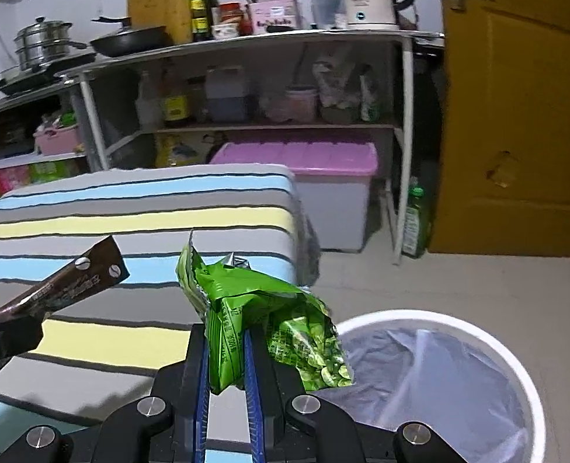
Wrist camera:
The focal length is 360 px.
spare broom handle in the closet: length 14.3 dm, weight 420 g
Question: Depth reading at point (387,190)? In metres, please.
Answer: 1.45 m

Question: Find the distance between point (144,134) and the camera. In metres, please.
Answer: 1.38 m

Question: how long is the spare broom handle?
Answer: 14.3 dm

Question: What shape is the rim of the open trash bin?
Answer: Round

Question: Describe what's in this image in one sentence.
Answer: A black gripper holds a crumpled green wrapper next to a lined, white-rimmed bin, with a striped cloth-covered surface and cluttered shelves behind.

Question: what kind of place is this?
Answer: It looks like a home kitchen or utility area with a tiled floor.

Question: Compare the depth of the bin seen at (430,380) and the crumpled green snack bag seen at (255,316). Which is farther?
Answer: The bin

